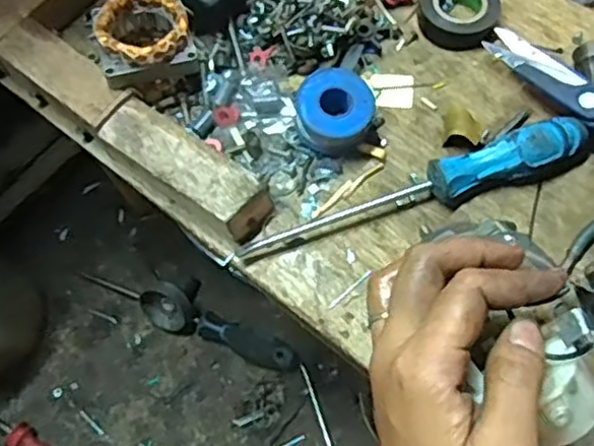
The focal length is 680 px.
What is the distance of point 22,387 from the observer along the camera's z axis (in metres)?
0.789

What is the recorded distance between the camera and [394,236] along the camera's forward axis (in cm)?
46.6

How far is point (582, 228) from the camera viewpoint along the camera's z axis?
45.4 centimetres

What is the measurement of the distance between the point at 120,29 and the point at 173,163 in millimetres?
125

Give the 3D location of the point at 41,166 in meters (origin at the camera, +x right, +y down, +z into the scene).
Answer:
(-0.322, -0.073, 0.865)

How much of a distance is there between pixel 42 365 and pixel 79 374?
0.044 metres

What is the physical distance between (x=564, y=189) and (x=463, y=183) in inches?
2.95

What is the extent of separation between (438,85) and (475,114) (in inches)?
1.44

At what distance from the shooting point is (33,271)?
2.696ft

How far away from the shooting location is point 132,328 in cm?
80.7

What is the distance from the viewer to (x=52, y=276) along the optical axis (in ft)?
2.708

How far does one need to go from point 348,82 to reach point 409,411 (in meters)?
0.269

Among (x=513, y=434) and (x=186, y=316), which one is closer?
(x=513, y=434)

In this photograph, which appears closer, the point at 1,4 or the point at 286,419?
the point at 1,4

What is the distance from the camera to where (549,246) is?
45.3 cm

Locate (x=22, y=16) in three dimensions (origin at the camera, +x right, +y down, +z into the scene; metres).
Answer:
(-0.213, -0.161, 0.526)

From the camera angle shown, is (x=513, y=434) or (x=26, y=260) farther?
(x=26, y=260)

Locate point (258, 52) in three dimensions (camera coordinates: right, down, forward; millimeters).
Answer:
(-30, -136, 530)

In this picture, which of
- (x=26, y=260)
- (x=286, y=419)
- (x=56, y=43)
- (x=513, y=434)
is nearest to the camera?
(x=513, y=434)

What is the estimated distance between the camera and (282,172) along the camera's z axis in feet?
1.609

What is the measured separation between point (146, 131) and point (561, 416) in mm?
325

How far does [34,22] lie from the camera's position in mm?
524

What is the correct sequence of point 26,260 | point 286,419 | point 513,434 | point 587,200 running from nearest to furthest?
point 513,434 < point 587,200 < point 286,419 < point 26,260
